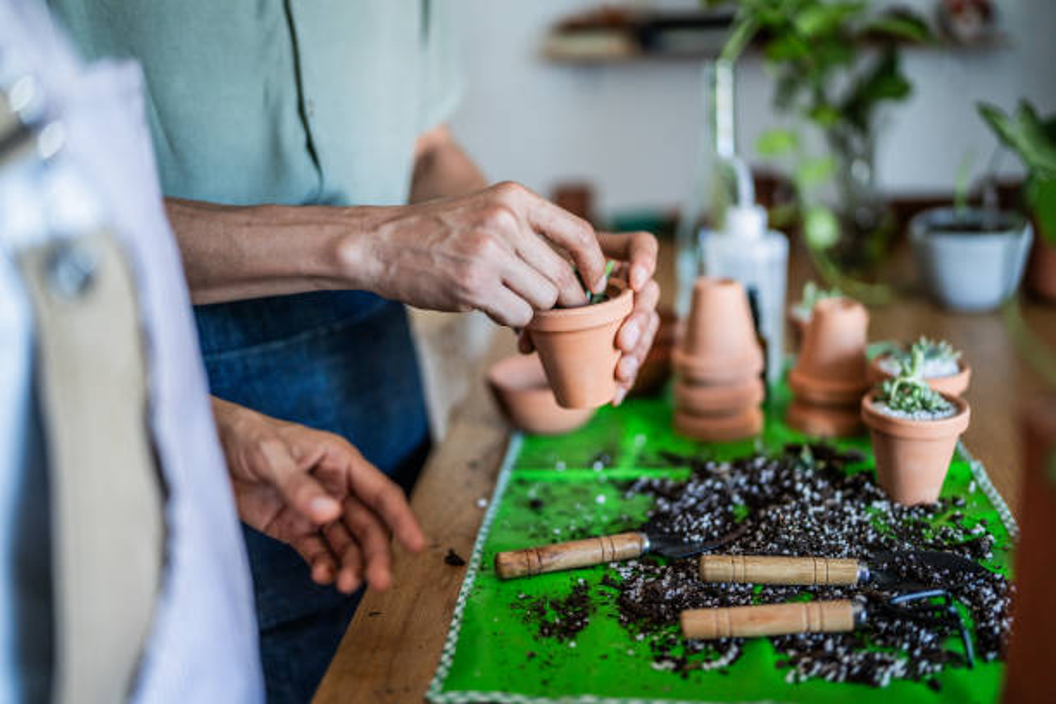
- Determine the physical width of the stack of terracotta pot at (718, 366). No need to be exact. Answer in a sentence.
- For the stack of terracotta pot at (718, 366), the width is 7 centimetres.
- farther from camera: the gardening tool at (825, 616) or the terracotta pot at (582, 347)? Answer in a sentence.
- Comparing the gardening tool at (825, 616) with the terracotta pot at (582, 347), the object at greater depth is the terracotta pot.
- Measure the width of the terracotta pot at (582, 347) from the image. No need to be exact. Answer in a sentence.
- The real-world width of the terracotta pot at (582, 347) is close to 7 centimetres.
- If I'm looking through this camera, how far away is the stack of terracotta pot at (718, 366)? No need to be exact. Answer in a sentence.
- The distance from the camera to the stack of terracotta pot at (718, 366) is 99 centimetres.
